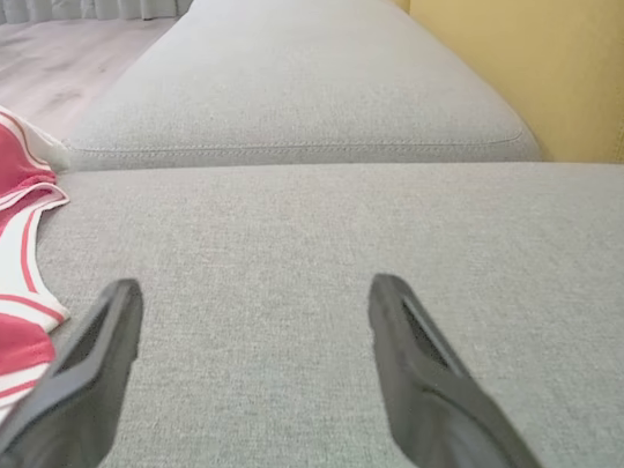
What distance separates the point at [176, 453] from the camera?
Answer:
201 millimetres
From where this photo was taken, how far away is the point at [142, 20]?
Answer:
3461 millimetres
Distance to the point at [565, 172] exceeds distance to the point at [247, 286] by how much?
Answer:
170 millimetres
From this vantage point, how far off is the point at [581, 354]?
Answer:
257 millimetres
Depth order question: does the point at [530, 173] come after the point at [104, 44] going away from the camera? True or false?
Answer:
false
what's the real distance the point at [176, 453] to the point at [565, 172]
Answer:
373 millimetres
